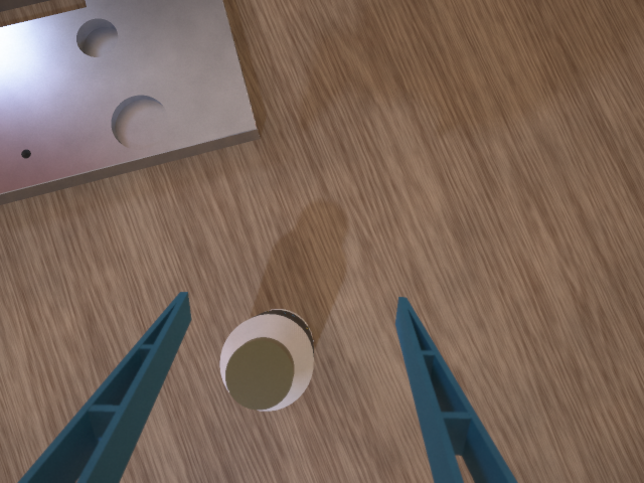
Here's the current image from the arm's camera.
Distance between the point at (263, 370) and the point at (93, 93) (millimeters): 225
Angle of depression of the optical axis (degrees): 84
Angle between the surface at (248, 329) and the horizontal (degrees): 61
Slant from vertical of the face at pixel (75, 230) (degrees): 90
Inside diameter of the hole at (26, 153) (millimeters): 6
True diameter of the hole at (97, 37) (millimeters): 28
